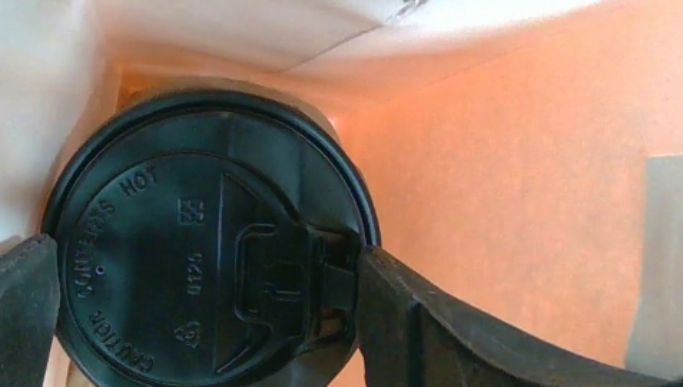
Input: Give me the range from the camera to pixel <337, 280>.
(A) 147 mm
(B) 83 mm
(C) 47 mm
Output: (A) 147 mm
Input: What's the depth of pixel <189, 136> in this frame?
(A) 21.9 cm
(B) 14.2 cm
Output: (B) 14.2 cm
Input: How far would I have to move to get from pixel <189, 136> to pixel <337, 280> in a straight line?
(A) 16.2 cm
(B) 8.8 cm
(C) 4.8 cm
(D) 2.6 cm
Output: (C) 4.8 cm
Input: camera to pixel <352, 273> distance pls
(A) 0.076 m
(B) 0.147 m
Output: (B) 0.147 m
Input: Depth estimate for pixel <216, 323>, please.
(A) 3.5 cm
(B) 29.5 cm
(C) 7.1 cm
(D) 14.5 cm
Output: (D) 14.5 cm
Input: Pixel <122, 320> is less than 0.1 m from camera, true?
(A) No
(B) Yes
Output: (A) No
